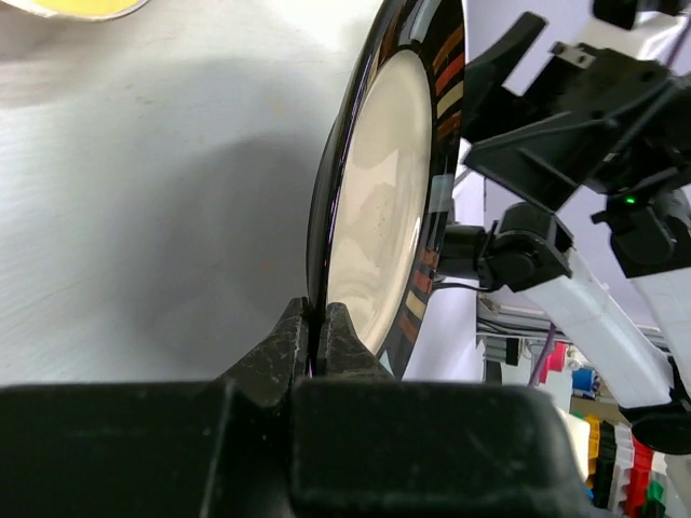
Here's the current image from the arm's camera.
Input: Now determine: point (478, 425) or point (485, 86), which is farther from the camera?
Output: point (485, 86)
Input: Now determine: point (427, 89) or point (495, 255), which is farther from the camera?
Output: point (495, 255)
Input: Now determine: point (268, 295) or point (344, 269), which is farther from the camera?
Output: point (268, 295)
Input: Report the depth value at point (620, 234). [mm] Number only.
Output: 354
